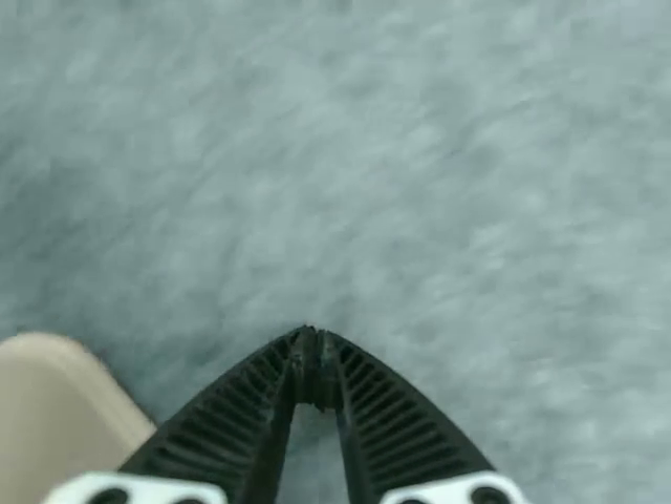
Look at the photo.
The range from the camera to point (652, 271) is 4.8 inches.
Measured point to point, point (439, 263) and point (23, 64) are 5.2 inches apart.
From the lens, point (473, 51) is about 5.0 inches away.
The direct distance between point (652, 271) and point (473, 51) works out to 2.9 inches.
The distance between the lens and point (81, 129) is 5.3 inches.
